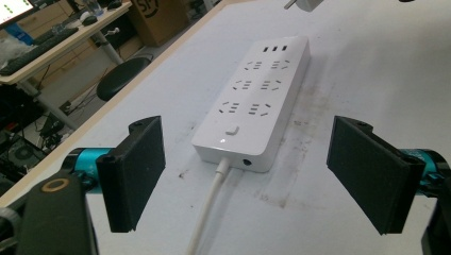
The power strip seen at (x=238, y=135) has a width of 91 millimeters.
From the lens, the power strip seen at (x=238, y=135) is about 234 millimeters away.
